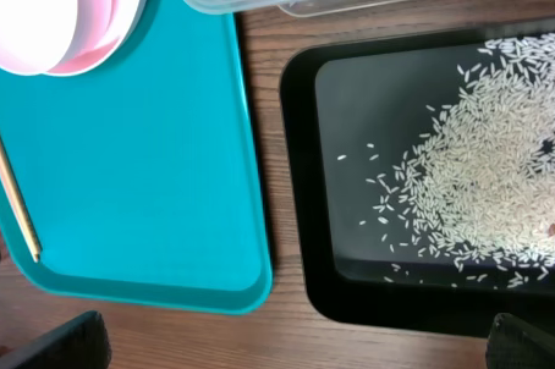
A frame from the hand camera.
Determine the axial distance between the fingertips and the black tray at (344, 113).
192 millimeters
Left or right of the gripper: the black tray?
right
How far above or below the gripper's pointing line is the black tray in the wrist camera image?
up: 7 millimeters
